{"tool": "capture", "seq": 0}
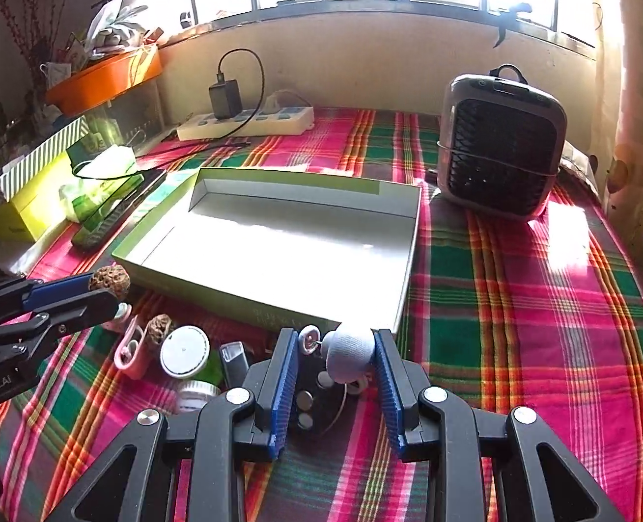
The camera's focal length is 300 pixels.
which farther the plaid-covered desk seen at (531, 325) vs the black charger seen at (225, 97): black charger
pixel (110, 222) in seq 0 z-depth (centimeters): 32.2
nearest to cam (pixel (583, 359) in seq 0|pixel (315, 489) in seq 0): pixel (315, 489) in seq 0
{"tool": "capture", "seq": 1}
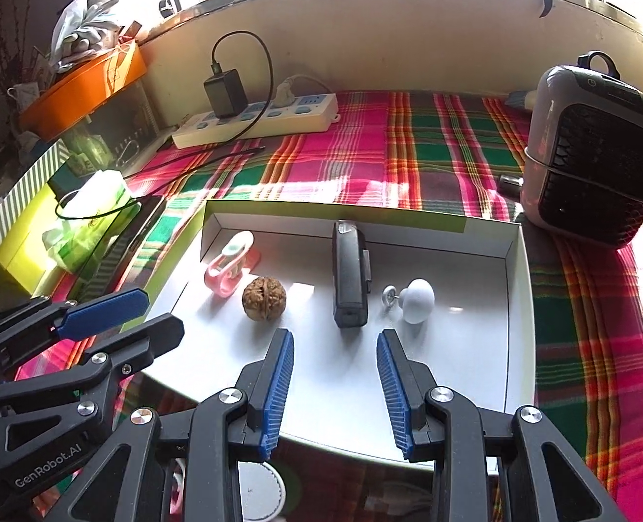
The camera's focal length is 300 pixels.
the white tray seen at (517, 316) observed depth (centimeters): 14.7
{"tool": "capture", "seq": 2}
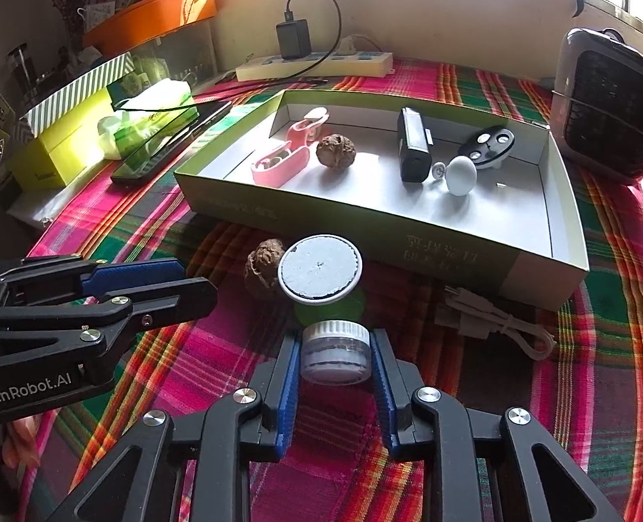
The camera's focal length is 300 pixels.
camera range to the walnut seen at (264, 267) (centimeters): 13.1
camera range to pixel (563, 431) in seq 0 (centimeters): 12.1
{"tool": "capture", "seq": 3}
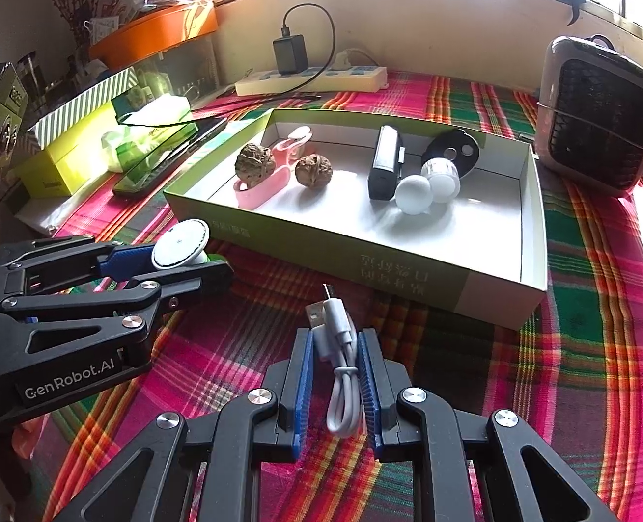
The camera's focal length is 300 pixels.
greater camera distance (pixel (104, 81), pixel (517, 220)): pixel (104, 81)
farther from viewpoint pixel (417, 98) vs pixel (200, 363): pixel (417, 98)
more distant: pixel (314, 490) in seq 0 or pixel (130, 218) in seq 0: pixel (130, 218) in seq 0
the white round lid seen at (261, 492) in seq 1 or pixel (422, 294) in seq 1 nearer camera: white round lid seen at (261, 492) in seq 1
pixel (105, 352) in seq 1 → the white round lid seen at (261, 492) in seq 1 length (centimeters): 9.1
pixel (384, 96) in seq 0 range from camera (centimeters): 48.6
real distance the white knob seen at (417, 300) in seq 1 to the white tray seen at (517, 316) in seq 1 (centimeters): 6.3
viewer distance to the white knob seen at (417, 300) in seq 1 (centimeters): 15.9
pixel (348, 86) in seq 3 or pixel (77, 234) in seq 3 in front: pixel (77, 234) in seq 3
